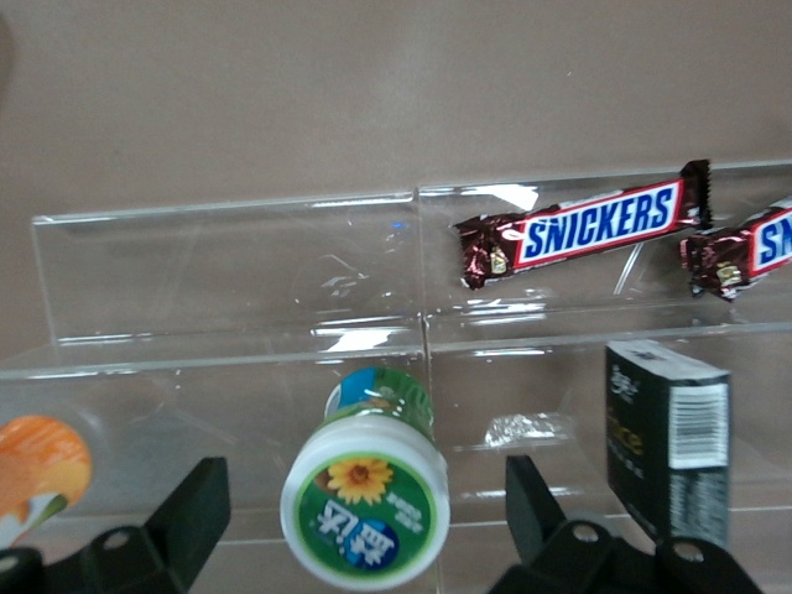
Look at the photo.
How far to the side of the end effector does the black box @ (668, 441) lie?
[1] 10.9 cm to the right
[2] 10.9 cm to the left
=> [1]
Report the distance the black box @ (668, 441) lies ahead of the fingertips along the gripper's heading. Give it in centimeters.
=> 2.1 cm.
